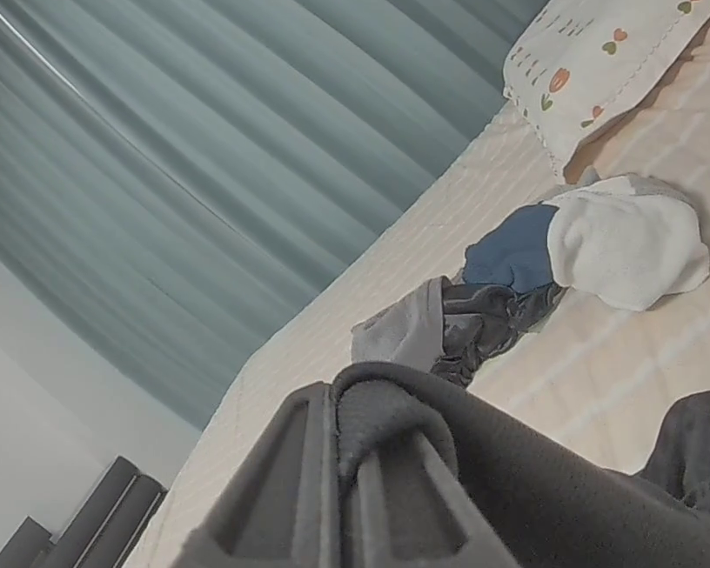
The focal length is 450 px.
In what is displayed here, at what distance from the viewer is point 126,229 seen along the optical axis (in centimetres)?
217.0

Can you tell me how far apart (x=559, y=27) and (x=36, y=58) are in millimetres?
2280

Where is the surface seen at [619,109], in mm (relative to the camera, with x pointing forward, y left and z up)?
(563, -388, 229)

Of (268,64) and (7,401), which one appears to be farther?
(7,401)

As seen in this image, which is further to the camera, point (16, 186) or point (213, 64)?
point (16, 186)

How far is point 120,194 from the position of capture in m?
2.053

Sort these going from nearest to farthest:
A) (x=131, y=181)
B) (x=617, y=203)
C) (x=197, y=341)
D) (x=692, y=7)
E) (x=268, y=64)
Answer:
1. (x=617, y=203)
2. (x=692, y=7)
3. (x=268, y=64)
4. (x=131, y=181)
5. (x=197, y=341)

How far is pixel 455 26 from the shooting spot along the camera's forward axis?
1.351m

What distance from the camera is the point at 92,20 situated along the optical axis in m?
1.541

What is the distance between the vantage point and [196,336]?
8.214 feet

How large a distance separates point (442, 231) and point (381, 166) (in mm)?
755

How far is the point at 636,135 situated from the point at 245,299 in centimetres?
196.9

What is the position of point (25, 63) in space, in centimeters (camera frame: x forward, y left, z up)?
(172.9, 167.5, 101.1)

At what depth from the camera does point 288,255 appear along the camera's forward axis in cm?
203.8

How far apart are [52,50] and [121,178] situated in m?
0.723

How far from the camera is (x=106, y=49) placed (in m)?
1.613

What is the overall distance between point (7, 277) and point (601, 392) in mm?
3400

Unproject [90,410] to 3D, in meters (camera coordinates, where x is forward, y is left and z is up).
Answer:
(2.643, 1.628, -0.873)

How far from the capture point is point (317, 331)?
139.1cm

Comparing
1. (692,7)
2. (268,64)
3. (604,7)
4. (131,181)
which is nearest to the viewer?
(692,7)

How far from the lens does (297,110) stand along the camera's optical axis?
5.346ft

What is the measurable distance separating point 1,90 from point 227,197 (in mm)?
1477

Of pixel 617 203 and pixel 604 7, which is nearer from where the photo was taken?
pixel 617 203
